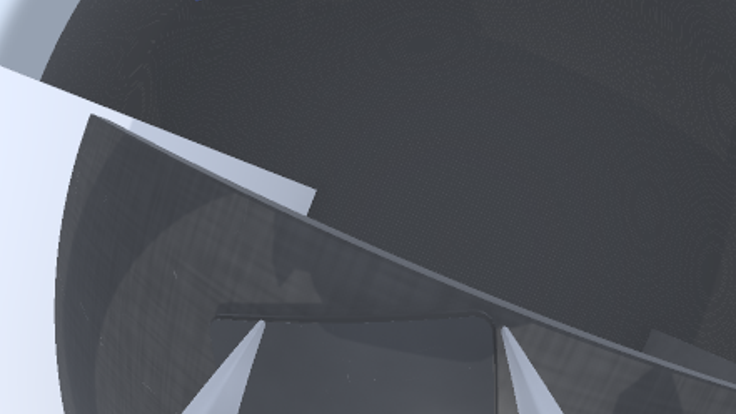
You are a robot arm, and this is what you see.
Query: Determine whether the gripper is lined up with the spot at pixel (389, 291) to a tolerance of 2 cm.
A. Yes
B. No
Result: A. Yes
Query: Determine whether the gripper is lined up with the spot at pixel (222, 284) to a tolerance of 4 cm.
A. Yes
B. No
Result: B. No
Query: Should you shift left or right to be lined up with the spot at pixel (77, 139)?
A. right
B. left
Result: B. left
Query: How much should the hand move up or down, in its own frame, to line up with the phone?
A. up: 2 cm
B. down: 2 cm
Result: B. down: 2 cm
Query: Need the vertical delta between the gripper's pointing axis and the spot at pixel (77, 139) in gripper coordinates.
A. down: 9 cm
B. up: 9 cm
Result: B. up: 9 cm
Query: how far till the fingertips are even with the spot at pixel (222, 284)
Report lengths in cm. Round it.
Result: 3 cm.
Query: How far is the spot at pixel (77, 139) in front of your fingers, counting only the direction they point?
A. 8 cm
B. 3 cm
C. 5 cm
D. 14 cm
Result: D. 14 cm
